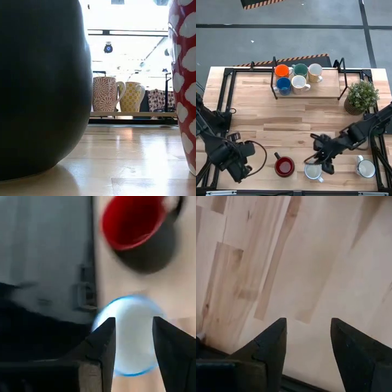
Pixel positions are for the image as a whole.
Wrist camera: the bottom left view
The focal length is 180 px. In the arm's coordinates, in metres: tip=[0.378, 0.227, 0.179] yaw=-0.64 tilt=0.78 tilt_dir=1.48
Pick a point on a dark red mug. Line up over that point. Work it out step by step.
Dark red mug: at (135, 220)
Going straight down, the gripper lands at: (182, 337)
Error right in the image: about -0.046 m
Error up in the image: about 0.178 m
Image right, in the arm's axes = (cos(yaw), sin(yaw)) = (cos(-0.64), sin(-0.64)) = (0.802, -0.597)
Image up, in the arm's axes = (-sin(yaw), cos(yaw)) = (0.597, 0.802)
Move = error right * image right + error up * image up = -0.046 * (0.802, -0.597) + 0.178 * (0.597, 0.802) = (0.069, 0.170) m
Goal = tip + move = (0.378, 0.227) + (0.069, 0.170) = (0.447, 0.397) m
Distance to move = sqrt(0.069^2 + 0.170^2) = 0.183 m
Lined up before moving (within 0.02 m)? 0.183 >= 0.02, so no
